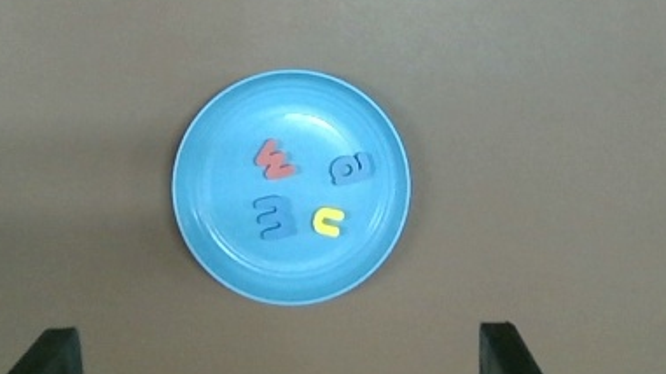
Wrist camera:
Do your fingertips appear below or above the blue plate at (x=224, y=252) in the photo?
below

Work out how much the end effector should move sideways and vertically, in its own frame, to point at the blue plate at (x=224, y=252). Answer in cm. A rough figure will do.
left: 7, then down: 13

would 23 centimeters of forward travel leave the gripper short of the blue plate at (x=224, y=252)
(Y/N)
Y

